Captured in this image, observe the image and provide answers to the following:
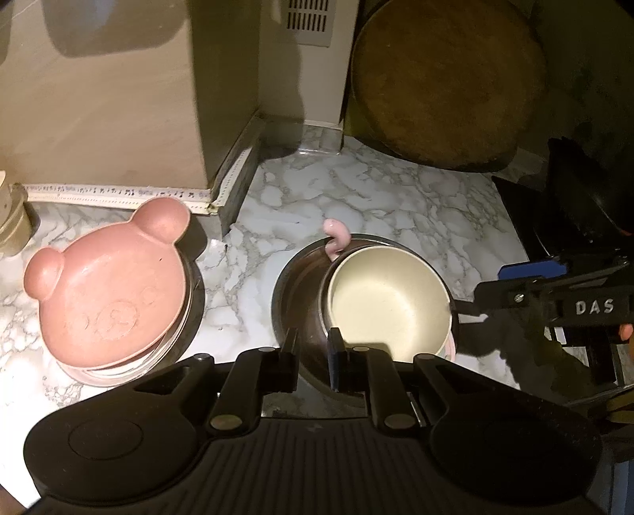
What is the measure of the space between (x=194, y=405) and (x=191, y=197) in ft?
1.019

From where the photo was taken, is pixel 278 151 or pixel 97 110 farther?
pixel 278 151

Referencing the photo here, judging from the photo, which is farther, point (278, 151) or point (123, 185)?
point (278, 151)

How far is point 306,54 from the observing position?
1.268 ft

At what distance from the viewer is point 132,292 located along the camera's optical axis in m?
0.287

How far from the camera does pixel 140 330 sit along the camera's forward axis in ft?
0.879

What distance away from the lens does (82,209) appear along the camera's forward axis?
33.9 cm

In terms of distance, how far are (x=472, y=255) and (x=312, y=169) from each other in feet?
0.980

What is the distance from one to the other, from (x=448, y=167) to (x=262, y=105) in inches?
15.04

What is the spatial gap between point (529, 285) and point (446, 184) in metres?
0.419

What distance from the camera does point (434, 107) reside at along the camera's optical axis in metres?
0.434

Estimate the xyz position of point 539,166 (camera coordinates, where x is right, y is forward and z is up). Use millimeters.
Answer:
(602, 593, 258)

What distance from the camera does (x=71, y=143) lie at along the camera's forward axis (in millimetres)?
265

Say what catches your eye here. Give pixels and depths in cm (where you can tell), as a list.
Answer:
- cream bowl [386, 300]
- steel bowl [300, 300]
- beige appliance [118, 99]: 22.5 cm
- pink bear-shaped plate [106, 285]: 28.2 cm
- round wooden board [443, 79]: 38.7 cm

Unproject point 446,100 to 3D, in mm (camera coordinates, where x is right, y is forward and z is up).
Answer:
(228, 418, 278)

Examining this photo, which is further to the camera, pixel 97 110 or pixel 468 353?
pixel 468 353

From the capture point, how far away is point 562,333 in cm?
32.7

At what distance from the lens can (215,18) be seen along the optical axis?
0.207 metres
